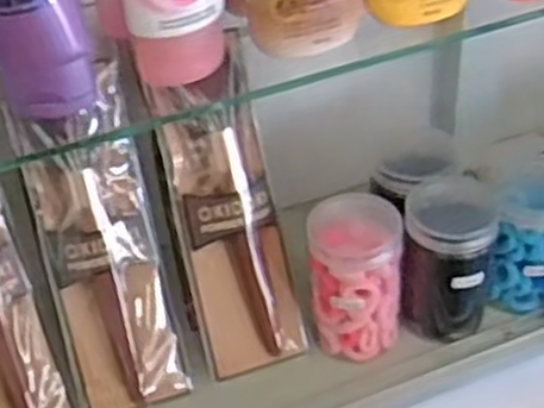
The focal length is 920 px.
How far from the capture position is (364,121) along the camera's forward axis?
2.102 ft

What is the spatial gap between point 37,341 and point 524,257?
29.0 centimetres

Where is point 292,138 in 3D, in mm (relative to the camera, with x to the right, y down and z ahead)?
(14, -45, 632)

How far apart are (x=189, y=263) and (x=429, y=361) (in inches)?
6.61

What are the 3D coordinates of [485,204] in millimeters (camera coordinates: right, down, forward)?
(126, 0, 542)

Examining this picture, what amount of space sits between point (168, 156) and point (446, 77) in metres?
0.229

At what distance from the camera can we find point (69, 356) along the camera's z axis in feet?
1.730

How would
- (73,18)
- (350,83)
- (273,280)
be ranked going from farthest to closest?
(350,83) > (273,280) > (73,18)

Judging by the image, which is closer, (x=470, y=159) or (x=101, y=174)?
(x=101, y=174)

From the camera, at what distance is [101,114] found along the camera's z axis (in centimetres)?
50.7

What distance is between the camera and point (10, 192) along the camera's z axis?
0.502m

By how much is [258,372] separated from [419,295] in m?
0.110

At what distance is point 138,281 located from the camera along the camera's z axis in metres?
0.529

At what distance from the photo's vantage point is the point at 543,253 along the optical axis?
1.829 ft

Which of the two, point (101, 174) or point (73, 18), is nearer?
point (73, 18)

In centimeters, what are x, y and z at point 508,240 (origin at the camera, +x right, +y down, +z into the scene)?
(14.2, 2.2, 55.1)

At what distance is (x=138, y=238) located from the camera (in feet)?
1.718

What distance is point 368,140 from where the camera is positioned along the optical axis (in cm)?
63.9

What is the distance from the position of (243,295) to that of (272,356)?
42mm

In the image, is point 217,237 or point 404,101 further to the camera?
point 404,101

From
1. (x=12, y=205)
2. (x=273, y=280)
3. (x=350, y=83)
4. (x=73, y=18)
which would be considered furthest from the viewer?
(x=350, y=83)

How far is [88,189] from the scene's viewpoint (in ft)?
1.671

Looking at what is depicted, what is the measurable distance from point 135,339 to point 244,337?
0.067 metres
